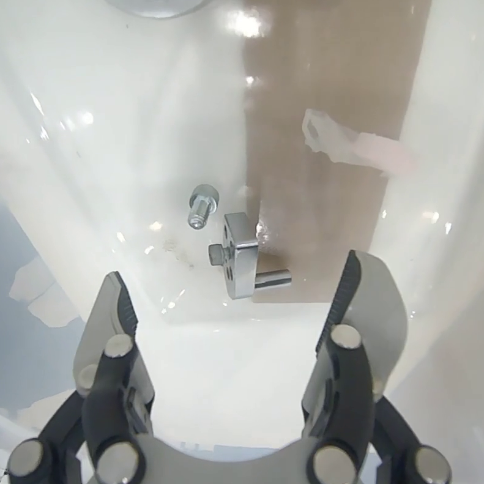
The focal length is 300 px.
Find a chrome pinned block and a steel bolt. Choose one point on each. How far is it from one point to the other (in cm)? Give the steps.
Chrome pinned block: at (239, 262), depth ≈ 13.4 cm
Steel bolt: at (201, 203), depth ≈ 12.6 cm
Offset in the image plane ≈ 3.0 cm
Depth offset = 13.4 − 12.6 = 0.8 cm
Total distance = √(offset in the image plane² + depth offset²) = √(3.0² + 0.8²) = 3.1 cm
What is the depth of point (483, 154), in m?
0.113
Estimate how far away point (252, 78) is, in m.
0.101
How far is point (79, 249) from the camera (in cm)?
16.0
